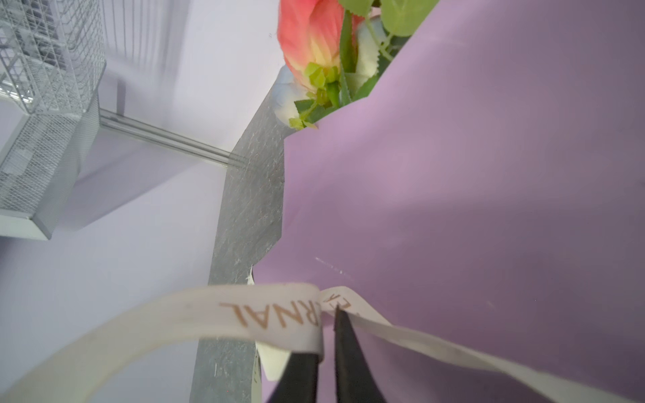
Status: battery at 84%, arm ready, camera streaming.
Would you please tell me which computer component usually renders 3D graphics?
The graphics card (GPU)
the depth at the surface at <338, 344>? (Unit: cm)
The surface at <338, 344> has a depth from the camera of 7.4 centimetres.
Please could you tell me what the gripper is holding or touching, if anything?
A cream ribbon with lettering
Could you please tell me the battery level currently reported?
The battery level is 84%.
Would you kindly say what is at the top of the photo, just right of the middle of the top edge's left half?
Flowers with green leaves
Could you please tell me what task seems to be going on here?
Wrapping or tying a bouquet
